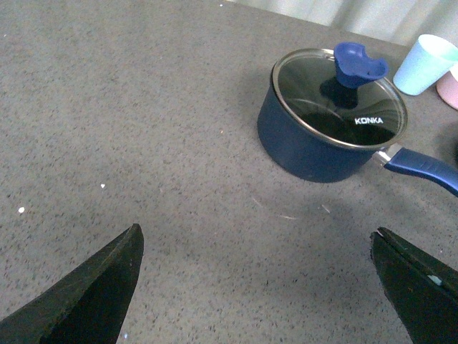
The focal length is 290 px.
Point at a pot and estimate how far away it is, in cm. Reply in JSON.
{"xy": [315, 139], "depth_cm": 29.5}
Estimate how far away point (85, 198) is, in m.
0.294
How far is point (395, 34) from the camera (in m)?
0.630
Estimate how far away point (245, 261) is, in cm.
28.9
